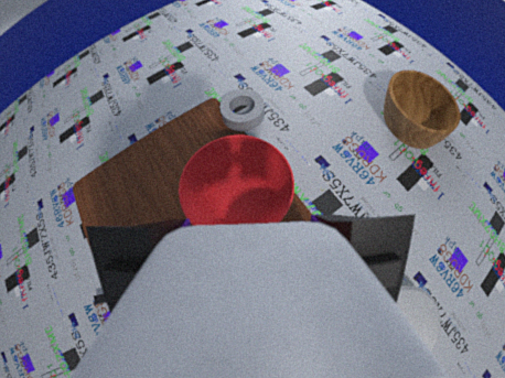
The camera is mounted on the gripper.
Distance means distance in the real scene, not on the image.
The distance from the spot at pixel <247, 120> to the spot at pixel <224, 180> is 7.6 cm.
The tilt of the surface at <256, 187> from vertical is 90°.
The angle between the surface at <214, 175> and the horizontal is 53°.
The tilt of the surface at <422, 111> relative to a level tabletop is 2°.
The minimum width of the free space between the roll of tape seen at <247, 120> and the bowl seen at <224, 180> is 4.4 cm.
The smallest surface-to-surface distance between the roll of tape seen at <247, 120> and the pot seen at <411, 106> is 15.5 cm.
